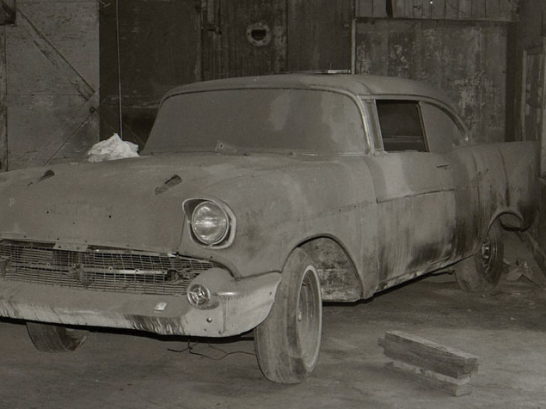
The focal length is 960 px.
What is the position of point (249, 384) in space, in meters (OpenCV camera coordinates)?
(-0.13, 0.98, 5.23)

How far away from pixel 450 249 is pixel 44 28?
7.17 m

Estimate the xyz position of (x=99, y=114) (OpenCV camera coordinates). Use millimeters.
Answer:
(-2221, -1149, 12163)

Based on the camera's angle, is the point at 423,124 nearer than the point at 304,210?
No

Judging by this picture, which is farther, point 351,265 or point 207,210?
point 351,265

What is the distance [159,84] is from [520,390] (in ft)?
25.9

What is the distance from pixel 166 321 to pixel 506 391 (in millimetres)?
1868

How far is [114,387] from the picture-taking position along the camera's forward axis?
516cm

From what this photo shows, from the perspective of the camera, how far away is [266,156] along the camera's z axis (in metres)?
5.86

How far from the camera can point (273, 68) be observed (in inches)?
476

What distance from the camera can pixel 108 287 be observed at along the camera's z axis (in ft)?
16.2

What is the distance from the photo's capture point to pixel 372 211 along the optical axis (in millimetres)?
5766

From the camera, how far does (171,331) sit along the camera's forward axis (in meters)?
4.71

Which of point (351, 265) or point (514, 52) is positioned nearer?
point (351, 265)

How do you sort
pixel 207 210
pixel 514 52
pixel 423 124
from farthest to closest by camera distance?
pixel 514 52, pixel 423 124, pixel 207 210

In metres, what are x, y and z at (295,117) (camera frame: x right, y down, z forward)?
(0.14, -0.55, 6.05)

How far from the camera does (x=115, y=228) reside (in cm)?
484

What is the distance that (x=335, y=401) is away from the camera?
4.93 metres

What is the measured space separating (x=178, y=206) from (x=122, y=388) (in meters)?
1.09

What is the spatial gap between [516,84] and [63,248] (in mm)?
7999

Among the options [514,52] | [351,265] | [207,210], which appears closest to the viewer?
[207,210]

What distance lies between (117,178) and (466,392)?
86.3 inches

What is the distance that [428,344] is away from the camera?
5.35 m
